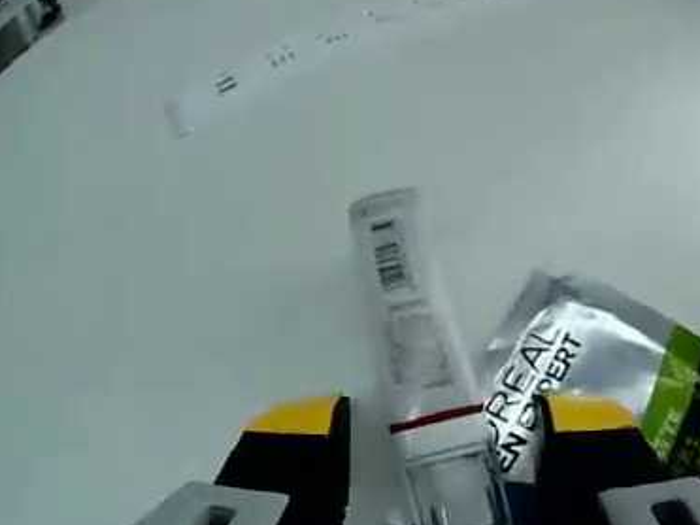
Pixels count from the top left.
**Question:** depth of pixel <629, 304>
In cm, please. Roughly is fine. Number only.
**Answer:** 13

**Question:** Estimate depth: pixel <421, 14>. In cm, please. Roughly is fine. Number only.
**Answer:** 25

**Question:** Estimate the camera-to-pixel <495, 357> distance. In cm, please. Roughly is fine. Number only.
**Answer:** 13

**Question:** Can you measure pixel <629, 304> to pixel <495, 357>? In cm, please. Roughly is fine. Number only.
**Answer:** 6

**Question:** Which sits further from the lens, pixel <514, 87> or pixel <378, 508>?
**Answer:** pixel <514, 87>

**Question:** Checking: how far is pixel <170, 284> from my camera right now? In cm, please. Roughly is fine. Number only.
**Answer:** 17

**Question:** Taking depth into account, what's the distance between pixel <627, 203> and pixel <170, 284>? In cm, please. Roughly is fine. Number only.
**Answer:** 22

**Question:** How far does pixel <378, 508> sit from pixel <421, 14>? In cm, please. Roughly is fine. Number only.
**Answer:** 30

